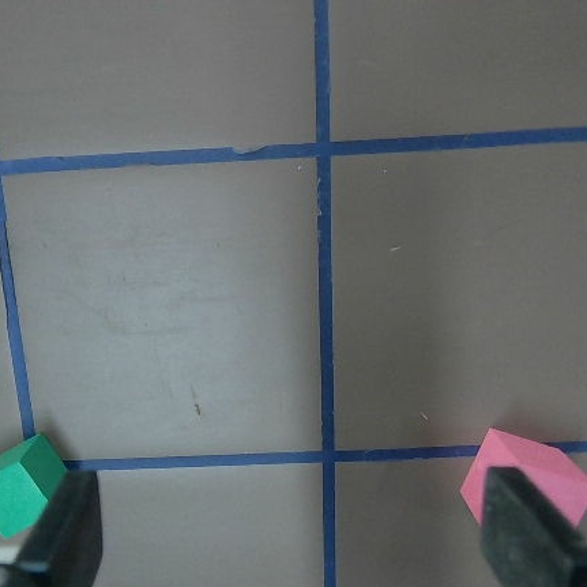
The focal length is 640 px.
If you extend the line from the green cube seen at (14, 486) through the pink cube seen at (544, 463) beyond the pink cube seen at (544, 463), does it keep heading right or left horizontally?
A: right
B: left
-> A
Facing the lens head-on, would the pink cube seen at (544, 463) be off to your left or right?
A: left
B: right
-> A
